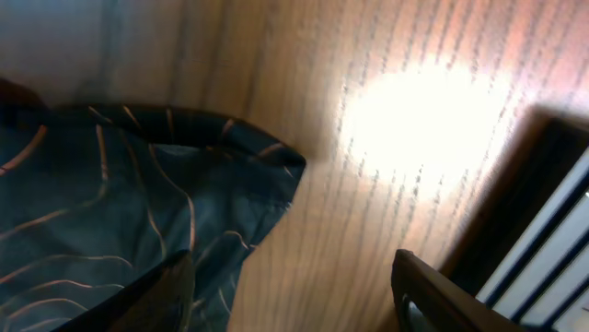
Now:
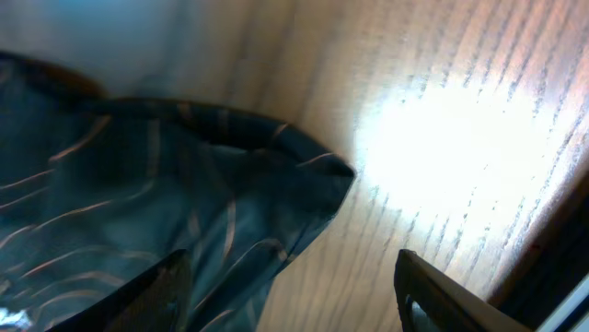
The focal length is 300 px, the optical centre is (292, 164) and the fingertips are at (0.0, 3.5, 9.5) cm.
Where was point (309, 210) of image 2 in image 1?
[264, 201]
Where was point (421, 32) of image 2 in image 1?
[356, 20]
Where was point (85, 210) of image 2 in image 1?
[41, 222]
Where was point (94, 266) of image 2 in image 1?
[57, 274]
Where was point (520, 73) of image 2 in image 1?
[453, 54]
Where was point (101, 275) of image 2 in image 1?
[67, 283]
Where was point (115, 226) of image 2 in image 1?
[73, 234]
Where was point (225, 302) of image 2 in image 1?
[197, 294]
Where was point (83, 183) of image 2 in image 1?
[31, 196]
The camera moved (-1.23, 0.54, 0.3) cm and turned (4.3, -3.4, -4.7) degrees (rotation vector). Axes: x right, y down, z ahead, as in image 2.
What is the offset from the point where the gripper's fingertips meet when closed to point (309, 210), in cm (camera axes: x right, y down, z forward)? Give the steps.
Match in image 1: (264, 201)
Lens distortion: small
Without the rotation = (264, 201) rotated by (-4.3, 3.4, 4.7) degrees = (278, 222)
Disparity in x = 278 - 309 = -31 px
Pixels from centre = 278 - 292 = -14 px
Depth = (focal length * move right - pixels from centre * move ahead) / disparity = (300 * (-1.23) - (-14) * 0.3) / (-31) = (-369 - (-4.2)) / (-31) = -364.8 / (-31) = 11.8 cm
Right of the camera = (x - centre x) * depth / focal length = (309 - 292) * 11.8 / 300 = 0.7 cm
Down from the camera = (y - centre y) * depth / focal length = (210 - 164) * 11.8 / 300 = 1.8 cm
From the fingertips = (right, down, depth) - fingertips = (0.7, 1.8, 11.8) - (0.0, 3.5, 9.5) = (0.7, -1.7, 2.3) cm
If I closed now, would that point be between the fingertips? no
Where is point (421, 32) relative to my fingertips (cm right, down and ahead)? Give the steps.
Match in image 1: (356, 20)
Lens distortion: small
Without the rotation = (356, 20) rotated by (-4.3, 3.4, 4.7) degrees = (383, 51)
Disparity in x = 383 - 421 = -38 px
Pixels from centre = 383 - 292 = 91 px
Depth = (focal length * move right - pixels from centre * move ahead) / disparity = (300 * (-1.23) - 91 * 0.3) / (-38) = (-369 - 27.3) / (-38) = -396.3 / (-38) = 10.4 cm
Right of the camera = (x - centre x) * depth / focal length = (421 - 292) * 10.4 / 300 = 4.5 cm
Down from the camera = (y - centre y) * depth / focal length = (32 - 164) * 10.4 / 300 = -4.6 cm
From the fingertips = (right, down, depth) - fingertips = (4.5, -4.6, 10.4) - (0.0, 3.5, 9.5) = (4.5, -8.1, 0.9) cm
If I closed now, would that point be between the fingertips? no
